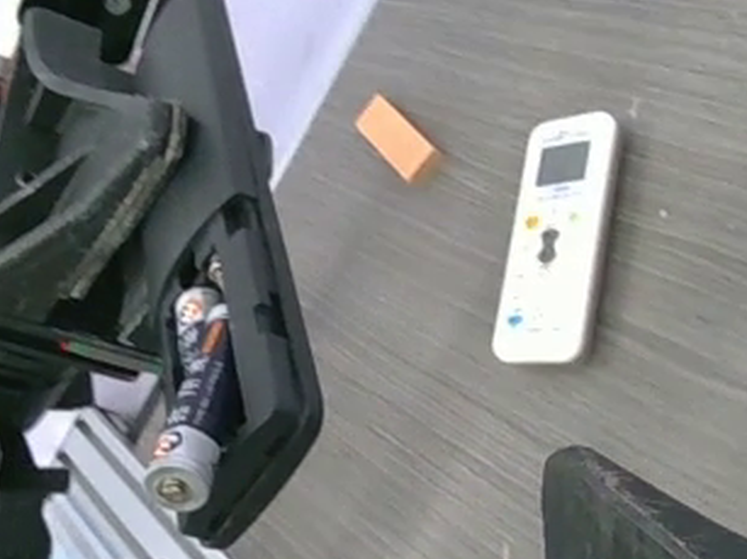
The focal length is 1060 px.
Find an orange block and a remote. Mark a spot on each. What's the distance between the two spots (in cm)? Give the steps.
Orange block: pixel (390, 134), depth ≈ 64.7 cm
Remote: pixel (570, 154), depth ≈ 53.0 cm
Gap across the image ≈ 8.6 cm
Depth gap = 64.7 − 53.0 = 11.7 cm
Total distance = √(gap across the image² + depth gap²) = √(8.6² + 11.7²) = 14.5 cm
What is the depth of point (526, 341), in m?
0.513
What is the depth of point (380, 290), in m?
0.628
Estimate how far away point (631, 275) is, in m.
0.508
